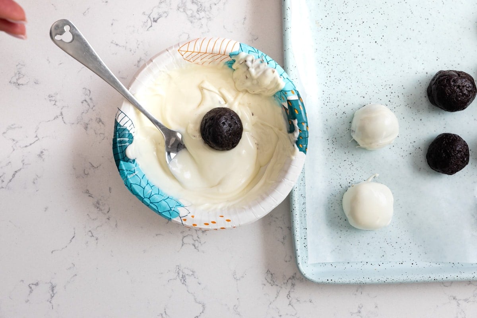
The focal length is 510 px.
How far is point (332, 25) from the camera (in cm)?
47.2
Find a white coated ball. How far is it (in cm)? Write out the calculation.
Pixel: (368, 205)
Edge pixels: (345, 192), (392, 217)
Apparent size = sqrt((392 - 345)**2 + (217 - 192)**2) = 53 px
True size ~ 4.7 cm
Distance from the camera = focal length * true size / apparent size = 510 * 4.7 / 53 = 45.2 cm
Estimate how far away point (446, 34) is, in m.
0.476
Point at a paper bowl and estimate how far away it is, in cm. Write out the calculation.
Pixel: (158, 190)
Edge pixels: (201, 227), (214, 37)
Apparent size = sqrt((214 - 201)**2 + (227 - 37)**2) = 190 px
True size ~ 15.5 cm
Distance from the camera = focal length * true size / apparent size = 510 * 15.5 / 190 = 41.6 cm
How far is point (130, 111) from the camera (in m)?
0.412
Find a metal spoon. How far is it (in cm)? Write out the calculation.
Pixel: (97, 64)
Edge pixels: (54, 23), (179, 150)
Apparent size = sqrt((179 - 54)**2 + (150 - 23)**2) = 178 px
True size ~ 13.8 cm
Distance from the camera = focal length * true size / apparent size = 510 * 13.8 / 178 = 39.5 cm
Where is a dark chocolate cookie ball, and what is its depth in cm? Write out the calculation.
Pixel: (221, 128)
Edge pixels: (210, 110), (233, 148)
Apparent size = sqrt((233 - 210)**2 + (148 - 110)**2) = 44 px
True size ~ 3.6 cm
Distance from the camera = focal length * true size / apparent size = 510 * 3.6 / 44 = 41.7 cm
